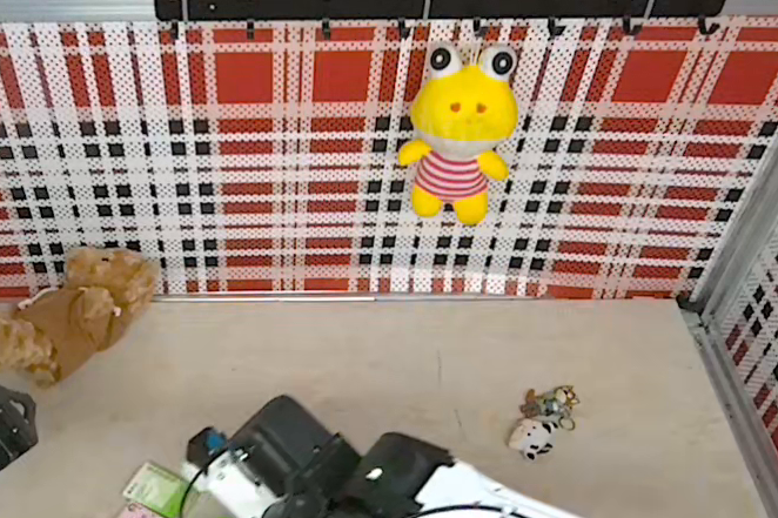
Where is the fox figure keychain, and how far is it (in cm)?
(559, 403), 110.3 cm
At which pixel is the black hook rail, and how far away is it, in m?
(555, 5), 0.905 m
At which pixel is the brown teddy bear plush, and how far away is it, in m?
(45, 335), 1.074 m
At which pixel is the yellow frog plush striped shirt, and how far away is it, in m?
(467, 107), 0.925 m
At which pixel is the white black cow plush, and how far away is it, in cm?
(531, 438), 106.1 cm
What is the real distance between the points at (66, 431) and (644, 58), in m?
0.824
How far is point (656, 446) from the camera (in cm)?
108.9
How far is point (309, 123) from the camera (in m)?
1.068
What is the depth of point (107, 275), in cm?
114.0
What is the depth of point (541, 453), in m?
1.064
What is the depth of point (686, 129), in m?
1.066
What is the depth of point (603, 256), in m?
1.234
